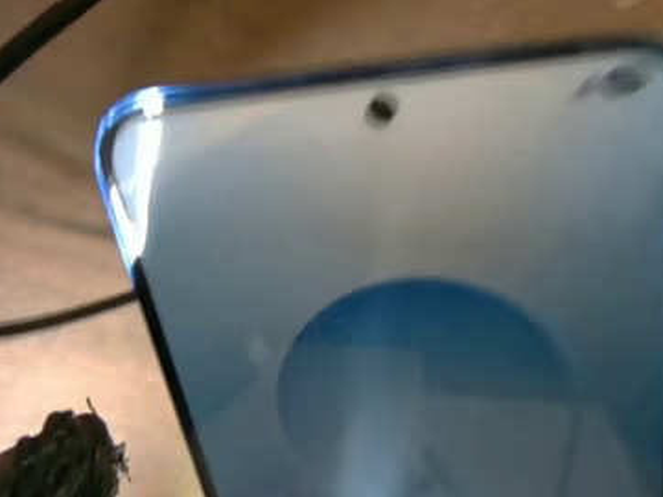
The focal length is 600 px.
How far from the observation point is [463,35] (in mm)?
186

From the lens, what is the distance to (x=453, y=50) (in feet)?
0.620

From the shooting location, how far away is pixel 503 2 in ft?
0.595

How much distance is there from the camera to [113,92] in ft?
0.567

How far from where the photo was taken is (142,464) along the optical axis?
12.49 inches

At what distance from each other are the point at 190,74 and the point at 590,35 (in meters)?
0.134

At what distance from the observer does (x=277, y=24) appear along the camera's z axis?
6.68 inches

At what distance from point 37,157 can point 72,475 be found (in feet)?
0.378

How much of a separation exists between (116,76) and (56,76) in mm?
14

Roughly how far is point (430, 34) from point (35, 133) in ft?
0.383

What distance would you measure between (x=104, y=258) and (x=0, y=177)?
4.3cm

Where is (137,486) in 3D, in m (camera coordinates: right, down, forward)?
(-0.101, 0.126, 0.332)

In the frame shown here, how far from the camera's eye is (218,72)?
0.176 metres

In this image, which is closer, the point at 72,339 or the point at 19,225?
the point at 19,225

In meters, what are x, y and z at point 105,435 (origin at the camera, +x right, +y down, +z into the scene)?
(-0.036, 0.030, 0.103)

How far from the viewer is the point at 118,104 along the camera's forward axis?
17.5cm

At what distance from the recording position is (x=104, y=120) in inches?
6.99

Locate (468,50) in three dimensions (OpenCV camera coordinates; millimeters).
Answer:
(45, -64, 190)

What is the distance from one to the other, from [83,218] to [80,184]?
1.4cm

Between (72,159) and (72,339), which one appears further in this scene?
(72,339)
